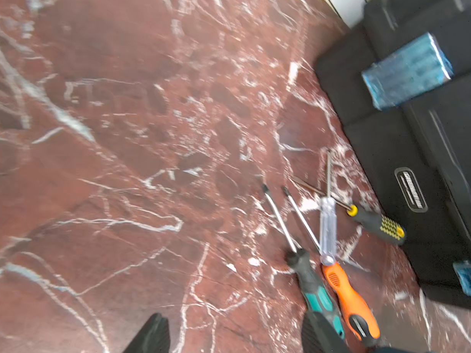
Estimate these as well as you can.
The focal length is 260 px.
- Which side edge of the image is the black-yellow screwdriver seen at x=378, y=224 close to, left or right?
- right
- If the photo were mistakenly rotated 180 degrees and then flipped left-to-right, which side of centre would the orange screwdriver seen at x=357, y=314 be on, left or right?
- right
